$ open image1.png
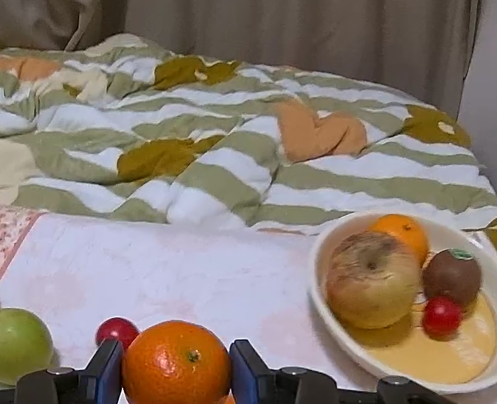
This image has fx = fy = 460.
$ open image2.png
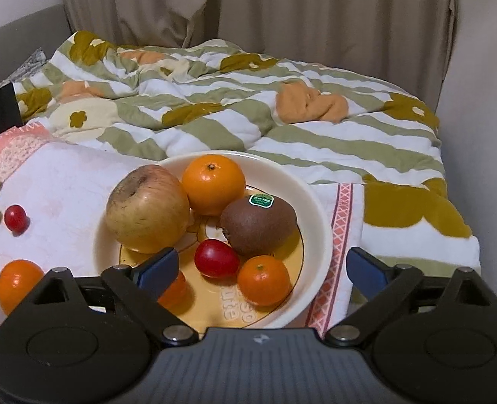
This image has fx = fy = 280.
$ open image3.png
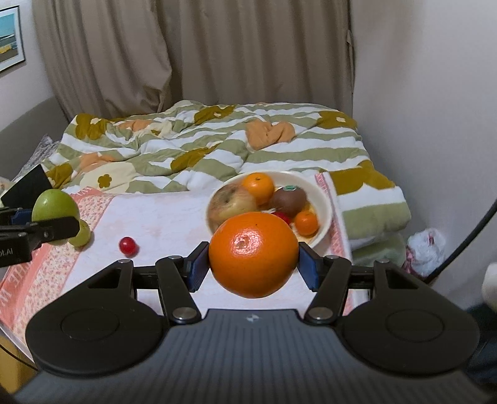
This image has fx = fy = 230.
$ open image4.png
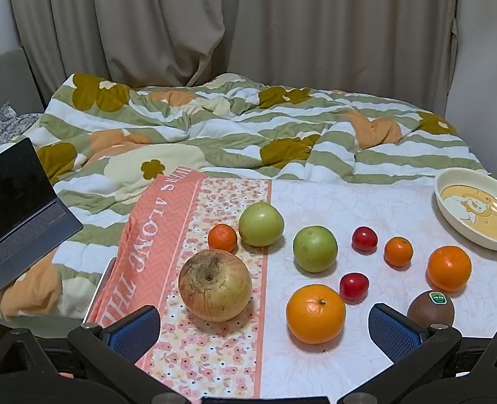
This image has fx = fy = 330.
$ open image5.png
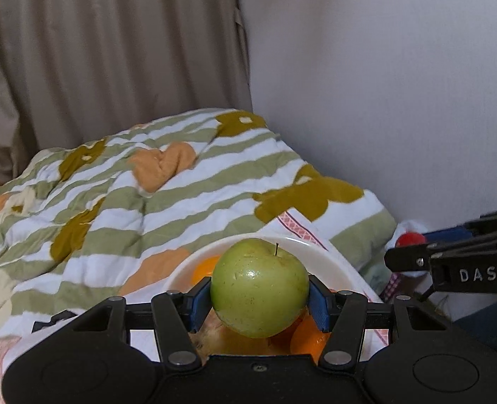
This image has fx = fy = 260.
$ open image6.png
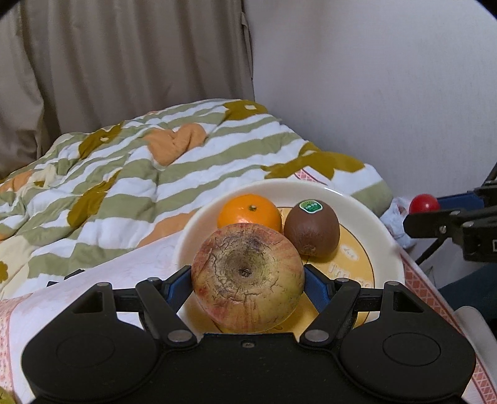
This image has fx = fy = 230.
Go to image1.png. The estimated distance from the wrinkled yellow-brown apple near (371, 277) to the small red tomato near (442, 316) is eight centimetres.
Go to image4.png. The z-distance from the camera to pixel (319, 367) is twenty-seven centimetres.
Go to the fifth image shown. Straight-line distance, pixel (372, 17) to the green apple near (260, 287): seventy-two centimetres.
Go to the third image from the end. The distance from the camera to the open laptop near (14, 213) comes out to seventy-four centimetres.
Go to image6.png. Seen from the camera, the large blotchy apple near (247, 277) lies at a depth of twelve centimetres.
